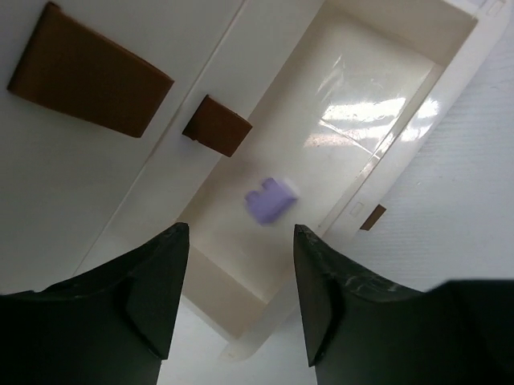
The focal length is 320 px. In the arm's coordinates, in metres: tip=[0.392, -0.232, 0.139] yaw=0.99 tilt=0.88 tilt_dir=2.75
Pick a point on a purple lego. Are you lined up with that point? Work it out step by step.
Purple lego: at (267, 204)
Going straight down, the gripper lands at: (277, 212)
Gap right in the picture ≈ -0.010 m
Gap up in the picture ≈ 0.006 m
Picture right, in the arm's axes = (cos(yaw), sin(yaw)) = (cos(0.99), sin(0.99)) = (0.549, 0.836)
Picture up, in the arm's axes = (-sin(yaw), cos(yaw)) = (-0.836, 0.549)
Move = gap right · picture right + gap up · picture up = -0.010 · (0.549, 0.836) + 0.006 · (-0.836, 0.549) = (-0.011, -0.005) m
New position = tip + move = (0.392, -0.232) + (-0.011, -0.005) = (0.381, -0.237) m
Length of the move = √((-0.011)² + (-0.005)²) = 0.012 m
Lined up (within 0.02 m)? 0.012 < 0.02, so yes
